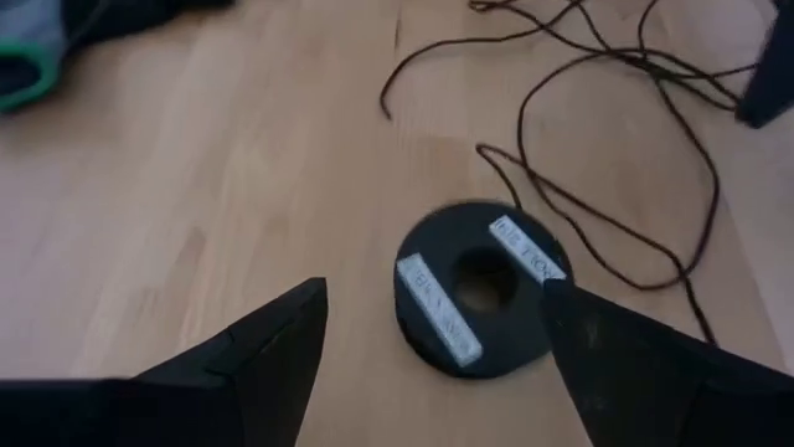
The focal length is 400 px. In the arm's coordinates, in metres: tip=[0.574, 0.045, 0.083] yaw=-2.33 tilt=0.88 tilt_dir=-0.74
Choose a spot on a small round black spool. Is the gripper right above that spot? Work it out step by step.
Small round black spool: at (464, 253)
Spot straight below the gripper: (430, 339)
Gap right in the picture ≈ 0.014 m
Gap up in the picture ≈ 0.034 m
Picture right, in the arm's axes = (cos(yaw), sin(yaw)) = (cos(-2.33), sin(-2.33)) = (-0.688, -0.725)
Picture up, in the arm's axes = (-sin(yaw), cos(yaw)) = (0.725, -0.688)
Move = gap right · picture right + gap up · picture up = 0.014 · (-0.688, -0.725) + 0.034 · (0.725, -0.688) = (0.015, -0.034) m
Goal = tip + move = (0.574, 0.045) + (0.015, -0.034) = (0.589, 0.011) m
Length of the move = √(0.015² + (-0.034)²) = 0.037 m
Lined up (within 0.02 m)? 0.037 ≥ 0.02, so no
